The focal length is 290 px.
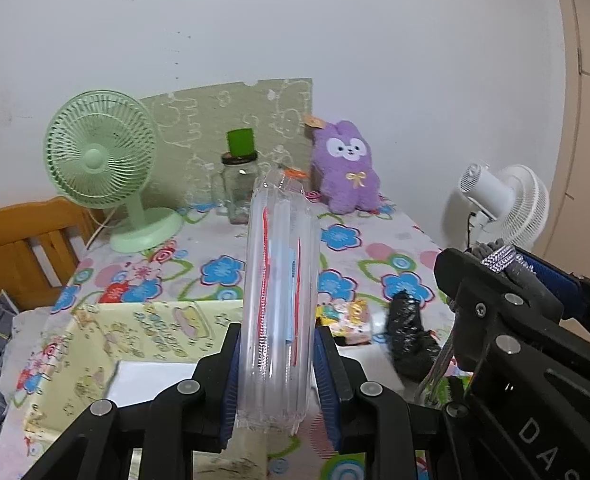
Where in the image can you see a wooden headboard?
(8, 248)

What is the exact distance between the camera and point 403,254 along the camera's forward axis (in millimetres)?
474

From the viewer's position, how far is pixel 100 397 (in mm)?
224

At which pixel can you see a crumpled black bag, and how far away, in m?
[408,329], 0.294 m

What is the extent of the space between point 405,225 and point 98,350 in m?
0.56

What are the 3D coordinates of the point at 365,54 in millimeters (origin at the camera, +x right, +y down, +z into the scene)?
(173, -442, 581)

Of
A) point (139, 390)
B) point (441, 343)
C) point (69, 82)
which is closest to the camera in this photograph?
point (139, 390)

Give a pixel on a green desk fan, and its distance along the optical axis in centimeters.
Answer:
(103,163), 37.8 centimeters

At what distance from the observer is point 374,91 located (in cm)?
63.4

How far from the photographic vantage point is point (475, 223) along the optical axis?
0.70m

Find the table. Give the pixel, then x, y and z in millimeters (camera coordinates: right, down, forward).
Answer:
(368,258), at (122, 29, 470)

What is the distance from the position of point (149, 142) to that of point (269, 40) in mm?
354

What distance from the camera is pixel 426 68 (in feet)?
2.02

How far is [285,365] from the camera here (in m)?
0.09

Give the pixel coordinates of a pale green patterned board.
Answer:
(226, 125)

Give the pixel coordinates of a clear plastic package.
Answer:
[281,296]

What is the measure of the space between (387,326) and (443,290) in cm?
22.1

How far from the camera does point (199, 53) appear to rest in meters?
0.51

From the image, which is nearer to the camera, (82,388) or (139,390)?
(82,388)

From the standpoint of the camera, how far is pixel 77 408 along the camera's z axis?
183 millimetres

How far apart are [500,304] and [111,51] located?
29.40 inches

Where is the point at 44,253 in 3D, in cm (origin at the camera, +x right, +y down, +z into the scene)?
(-72.8, 2.8, 61.9)

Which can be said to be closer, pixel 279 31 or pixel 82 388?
pixel 82 388
